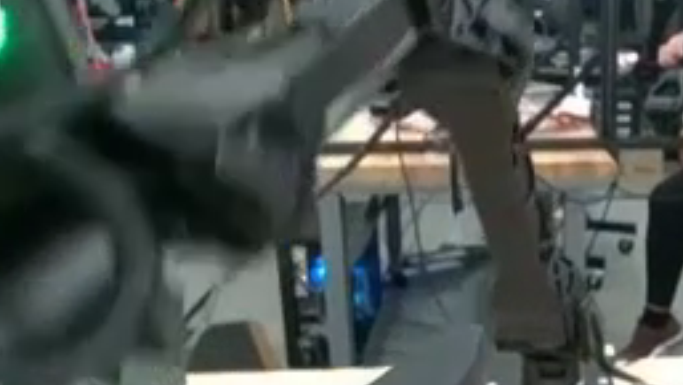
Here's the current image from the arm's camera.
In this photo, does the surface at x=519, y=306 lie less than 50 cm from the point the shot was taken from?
no

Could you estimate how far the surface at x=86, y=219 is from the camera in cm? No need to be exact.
28

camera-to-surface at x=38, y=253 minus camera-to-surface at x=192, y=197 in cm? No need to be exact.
-4

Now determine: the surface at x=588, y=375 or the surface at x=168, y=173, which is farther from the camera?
surface at x=588, y=375

